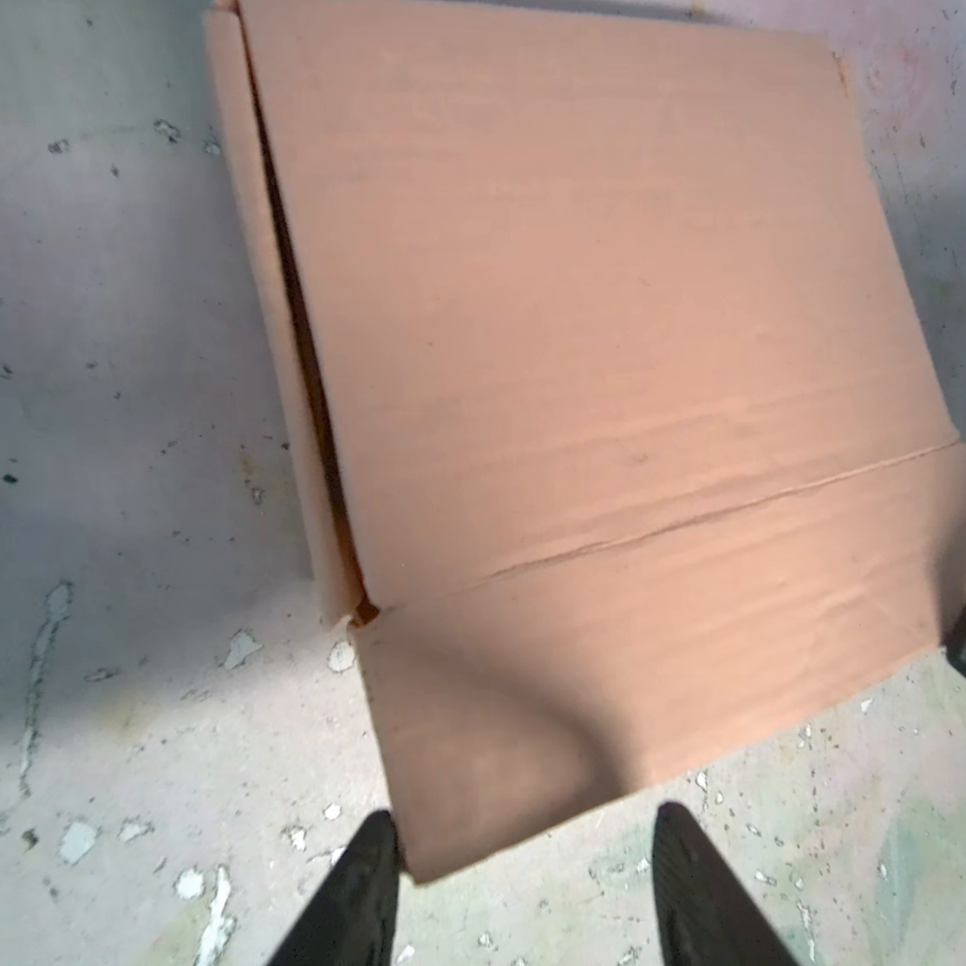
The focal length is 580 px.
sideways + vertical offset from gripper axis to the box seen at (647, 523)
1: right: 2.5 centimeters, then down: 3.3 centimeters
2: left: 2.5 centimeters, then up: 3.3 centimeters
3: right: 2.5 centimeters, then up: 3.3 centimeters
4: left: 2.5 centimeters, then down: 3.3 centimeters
3
